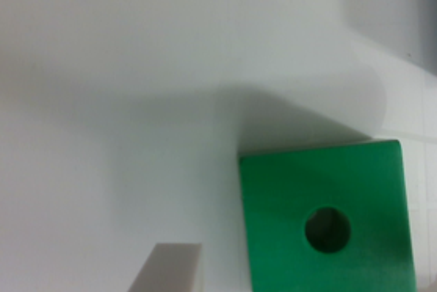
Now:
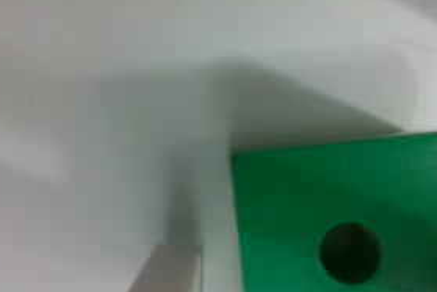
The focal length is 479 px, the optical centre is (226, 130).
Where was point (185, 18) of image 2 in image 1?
[201, 52]
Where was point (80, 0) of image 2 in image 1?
[121, 39]
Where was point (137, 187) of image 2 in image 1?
[165, 183]
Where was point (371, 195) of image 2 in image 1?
[343, 187]
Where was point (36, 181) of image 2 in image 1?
[87, 179]
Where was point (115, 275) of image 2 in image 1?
[148, 252]
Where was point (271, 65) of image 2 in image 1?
[268, 88]
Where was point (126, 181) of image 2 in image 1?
[156, 179]
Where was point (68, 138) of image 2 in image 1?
[111, 146]
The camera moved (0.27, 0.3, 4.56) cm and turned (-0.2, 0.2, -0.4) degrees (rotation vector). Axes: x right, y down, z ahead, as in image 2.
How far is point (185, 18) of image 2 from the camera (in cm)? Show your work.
Match in image 1: (201, 52)
Lens distortion: small
Corrected for the turn = (201, 52) rotated by (0.2, -0.2, 0.4) degrees = (200, 50)
Parallax in y = 50 - 18 = 32 px
Pixels from centre = 50 - 130 = -80 px
Depth = (focal length · move down - pixels from centre · move ahead) / parallax = (479 · 0.3 - (-80) · 4.56) / 32 = (143.7 - (-364.8)) / 32 = 508.5 / 32 = 15.9 cm
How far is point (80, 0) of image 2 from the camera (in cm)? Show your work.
Match in image 1: (121, 39)
Lens distortion: small
Corrected for the turn = (121, 39) rotated by (0.2, -0.2, 0.4) degrees = (120, 36)
Parallax in x = 120 - 80 = 40 px
Pixels from centre = 120 - 226 = -106 px
Depth = (focal length · move right - pixels from centre · move ahead) / parallax = (479 · 0.27 - (-106) · 4.56) / 40 = (129.33 - (-483.36)) / 40 = 612.69 / 40 = 15.3 cm
